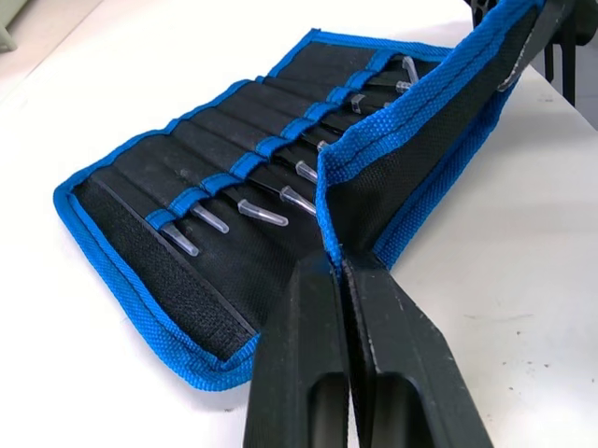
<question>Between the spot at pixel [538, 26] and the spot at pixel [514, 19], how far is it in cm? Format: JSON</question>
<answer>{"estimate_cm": 1.4}</answer>
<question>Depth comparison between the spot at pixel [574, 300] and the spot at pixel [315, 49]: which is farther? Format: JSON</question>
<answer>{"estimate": "spot at pixel [315, 49]"}</answer>
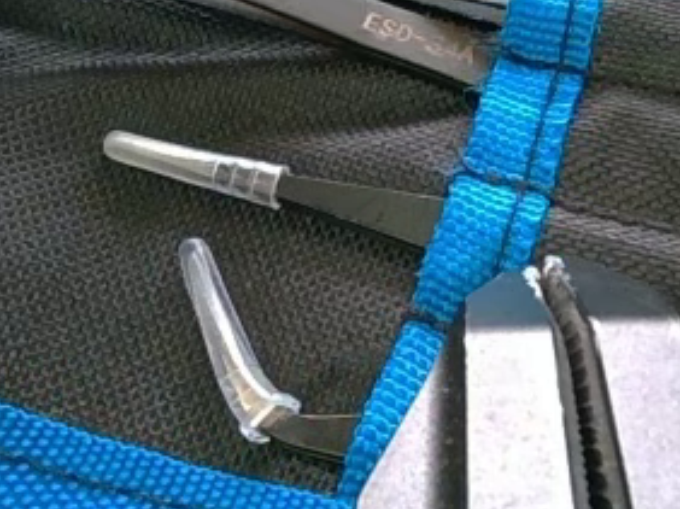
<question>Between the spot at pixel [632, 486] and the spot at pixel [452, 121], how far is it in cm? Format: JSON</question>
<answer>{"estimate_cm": 7.0}</answer>
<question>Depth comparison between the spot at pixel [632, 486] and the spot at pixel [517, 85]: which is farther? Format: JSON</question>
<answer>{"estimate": "spot at pixel [517, 85]"}</answer>
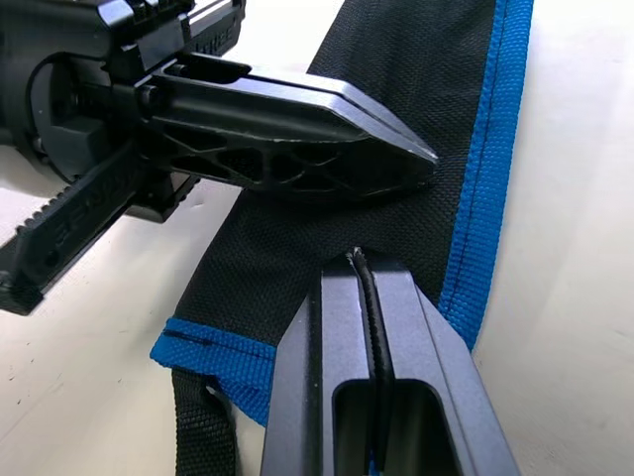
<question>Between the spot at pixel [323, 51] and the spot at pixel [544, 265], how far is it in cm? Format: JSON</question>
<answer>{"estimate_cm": 10.5}</answer>
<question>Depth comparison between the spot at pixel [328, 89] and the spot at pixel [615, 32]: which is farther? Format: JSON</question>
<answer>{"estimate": "spot at pixel [615, 32]"}</answer>
